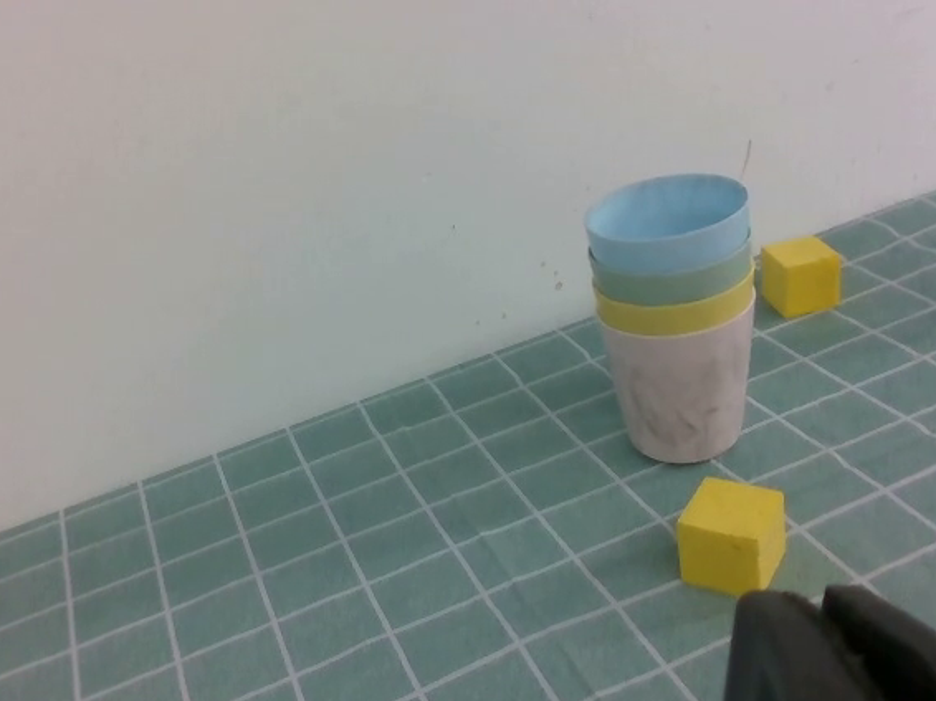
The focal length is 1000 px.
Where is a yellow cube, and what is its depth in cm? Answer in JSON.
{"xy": [731, 533], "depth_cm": 43.1}
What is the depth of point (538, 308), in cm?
68.7
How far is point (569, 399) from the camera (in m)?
0.618
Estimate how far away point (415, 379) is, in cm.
67.8
